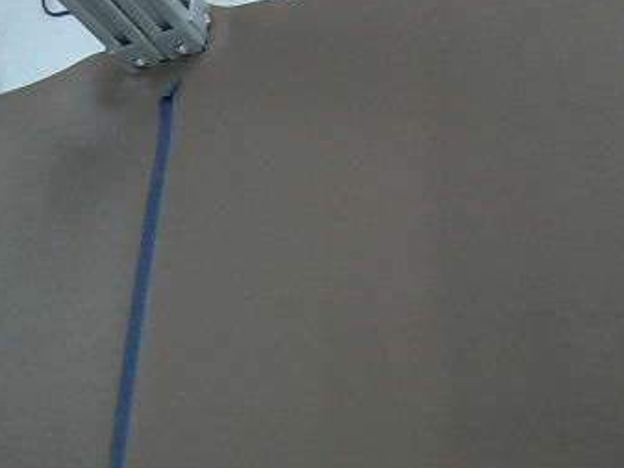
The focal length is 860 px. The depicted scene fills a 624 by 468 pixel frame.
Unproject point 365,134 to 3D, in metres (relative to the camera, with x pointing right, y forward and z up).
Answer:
(0.030, 0.476, 0.055)

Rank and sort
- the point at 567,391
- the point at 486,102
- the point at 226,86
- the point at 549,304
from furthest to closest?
the point at 226,86 > the point at 486,102 > the point at 549,304 > the point at 567,391

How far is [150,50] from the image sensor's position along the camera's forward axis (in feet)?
1.89

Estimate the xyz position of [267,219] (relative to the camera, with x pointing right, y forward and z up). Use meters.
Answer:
(-0.024, 0.482, 0.008)

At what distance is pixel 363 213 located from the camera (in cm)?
45.0

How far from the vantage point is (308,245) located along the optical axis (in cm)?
45.8

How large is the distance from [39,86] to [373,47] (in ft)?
0.89

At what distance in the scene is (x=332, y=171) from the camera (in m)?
0.47

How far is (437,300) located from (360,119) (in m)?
0.13

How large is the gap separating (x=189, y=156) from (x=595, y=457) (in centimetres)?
31.2

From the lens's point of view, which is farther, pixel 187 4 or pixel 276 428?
pixel 187 4

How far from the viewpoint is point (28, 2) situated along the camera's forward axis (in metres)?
0.95

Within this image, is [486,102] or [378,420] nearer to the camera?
[378,420]

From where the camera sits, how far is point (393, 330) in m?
0.41

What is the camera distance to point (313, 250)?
1.492ft

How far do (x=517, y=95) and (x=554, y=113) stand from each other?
25 mm

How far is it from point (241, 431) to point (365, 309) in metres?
0.09

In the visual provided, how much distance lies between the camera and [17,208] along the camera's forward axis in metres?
0.60

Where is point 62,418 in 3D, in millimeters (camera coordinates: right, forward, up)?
(-138, 486, -103)

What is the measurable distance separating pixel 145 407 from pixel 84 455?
0.04m

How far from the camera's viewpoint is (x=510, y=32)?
1.511 ft

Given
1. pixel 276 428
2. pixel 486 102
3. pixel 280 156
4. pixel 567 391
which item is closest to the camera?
pixel 567 391

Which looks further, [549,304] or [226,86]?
[226,86]
